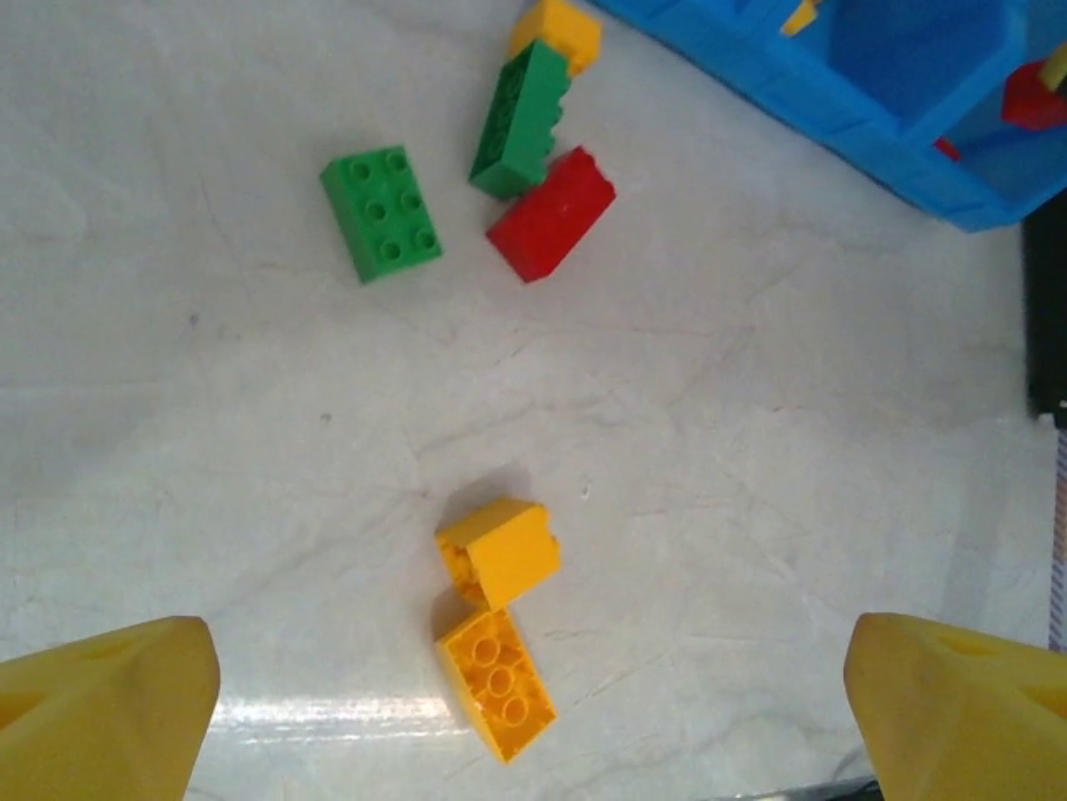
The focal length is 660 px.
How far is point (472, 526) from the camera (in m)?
0.282
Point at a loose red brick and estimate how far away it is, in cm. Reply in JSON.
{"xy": [552, 214], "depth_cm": 30.2}
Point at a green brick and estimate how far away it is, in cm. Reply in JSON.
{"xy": [384, 212], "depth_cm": 25.8}
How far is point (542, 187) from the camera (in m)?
0.300
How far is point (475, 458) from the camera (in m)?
0.300
